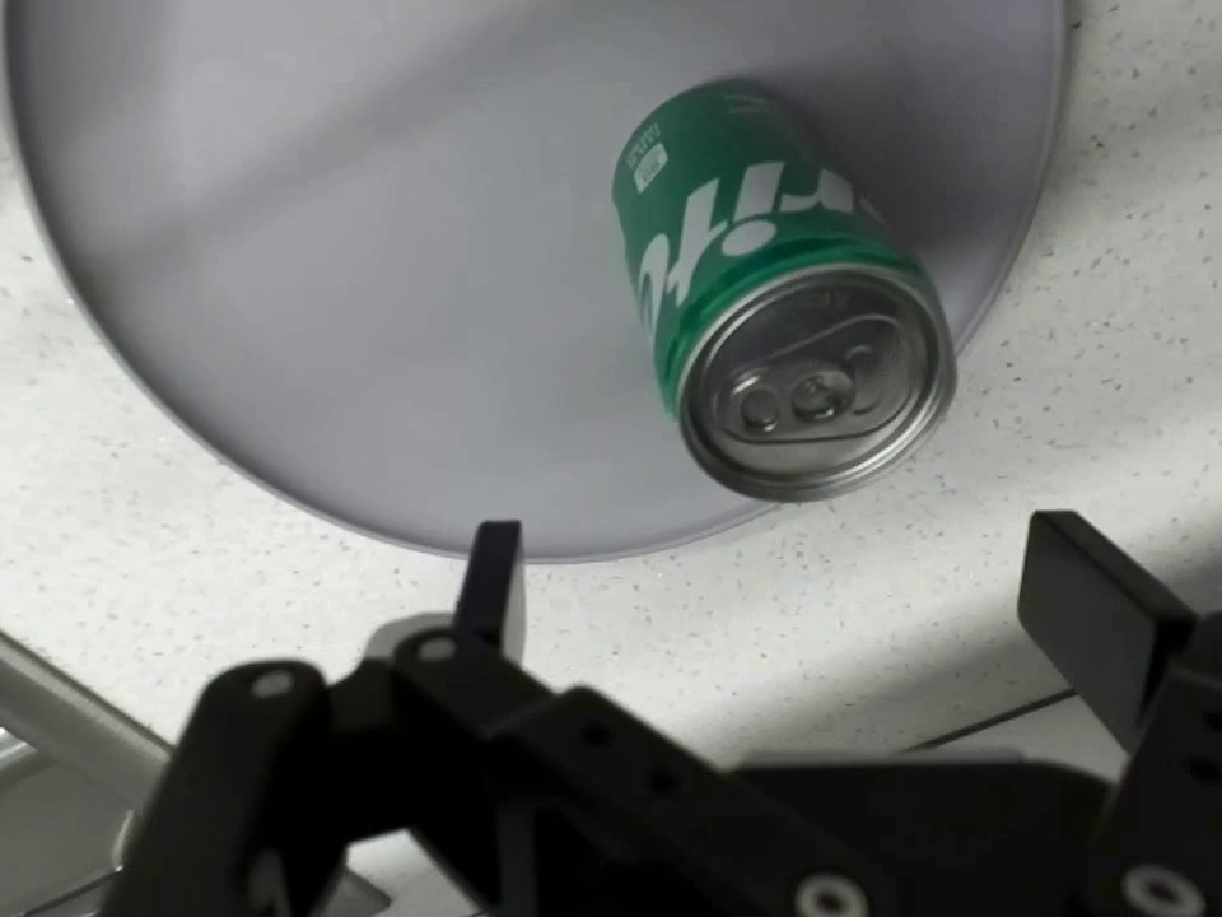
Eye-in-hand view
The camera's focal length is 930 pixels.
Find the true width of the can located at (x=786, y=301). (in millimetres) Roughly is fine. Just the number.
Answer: 50
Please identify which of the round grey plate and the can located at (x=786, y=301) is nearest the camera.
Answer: can
